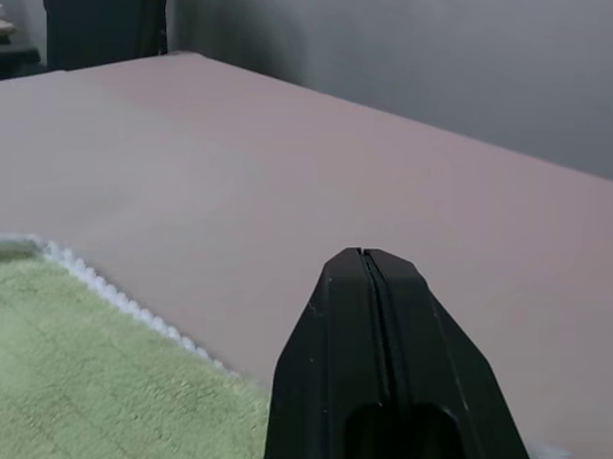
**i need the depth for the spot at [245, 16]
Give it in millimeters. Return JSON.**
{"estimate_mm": 850}

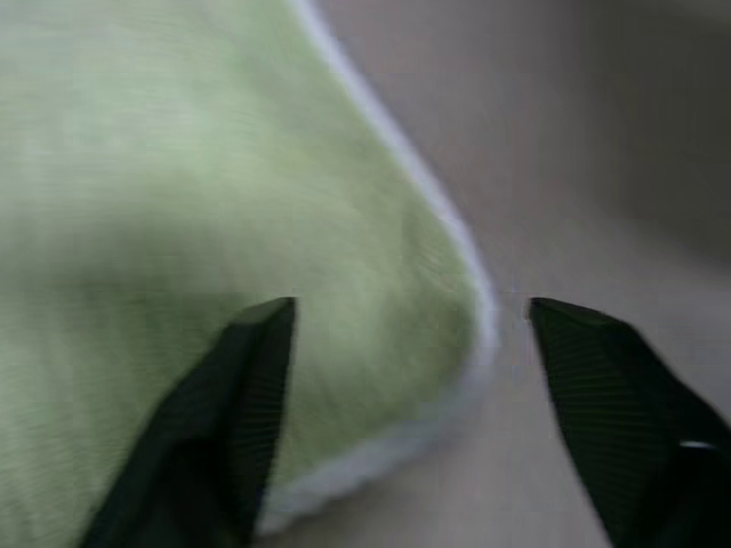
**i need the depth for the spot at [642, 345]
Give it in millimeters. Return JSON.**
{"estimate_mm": 73}

